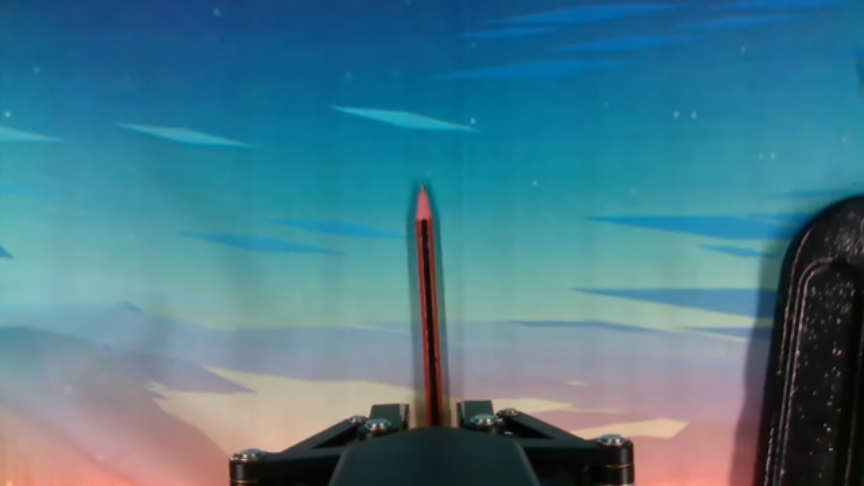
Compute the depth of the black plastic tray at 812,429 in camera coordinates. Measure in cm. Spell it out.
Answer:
Twenty-eight centimetres
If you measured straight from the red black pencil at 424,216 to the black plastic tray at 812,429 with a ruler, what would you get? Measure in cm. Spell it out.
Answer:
Twenty centimetres
